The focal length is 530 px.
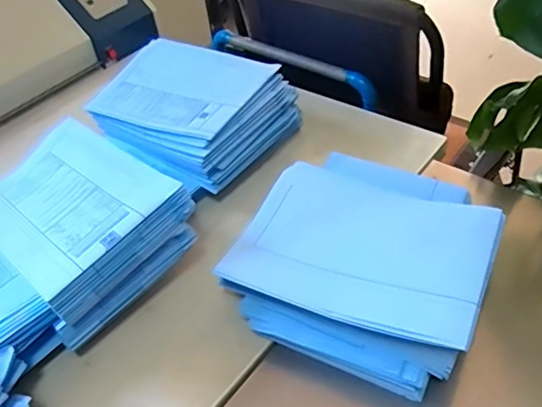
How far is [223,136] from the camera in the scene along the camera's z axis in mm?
813

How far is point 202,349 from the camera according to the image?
681 mm

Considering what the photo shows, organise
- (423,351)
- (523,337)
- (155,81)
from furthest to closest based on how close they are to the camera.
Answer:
(523,337), (155,81), (423,351)

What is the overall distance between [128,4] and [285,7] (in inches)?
15.88

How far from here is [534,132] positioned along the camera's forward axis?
980 millimetres

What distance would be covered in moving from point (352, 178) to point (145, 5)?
0.800 m

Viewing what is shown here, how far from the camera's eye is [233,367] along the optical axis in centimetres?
65.2

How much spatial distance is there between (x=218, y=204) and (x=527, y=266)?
0.670 meters

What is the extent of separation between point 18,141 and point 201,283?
0.617 metres

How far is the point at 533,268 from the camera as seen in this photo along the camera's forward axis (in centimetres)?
109.2

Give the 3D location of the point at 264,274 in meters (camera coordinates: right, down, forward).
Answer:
(-0.007, 0.087, 0.649)

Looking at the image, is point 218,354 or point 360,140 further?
point 360,140

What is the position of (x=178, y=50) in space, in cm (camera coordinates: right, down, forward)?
(-17.1, -28.3, 98.8)

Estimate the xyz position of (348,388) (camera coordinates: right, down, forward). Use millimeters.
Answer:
(101, 241, 698)

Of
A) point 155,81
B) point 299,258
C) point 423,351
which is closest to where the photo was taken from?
point 423,351

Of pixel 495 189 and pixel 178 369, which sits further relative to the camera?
pixel 495 189

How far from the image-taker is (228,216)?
85.4cm

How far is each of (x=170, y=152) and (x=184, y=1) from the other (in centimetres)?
64.4

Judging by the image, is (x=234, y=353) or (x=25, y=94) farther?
(x=25, y=94)

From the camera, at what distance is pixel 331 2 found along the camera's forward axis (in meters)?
0.993

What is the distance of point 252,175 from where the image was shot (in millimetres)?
911

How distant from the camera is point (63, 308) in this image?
61.4 cm

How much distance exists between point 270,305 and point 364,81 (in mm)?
586
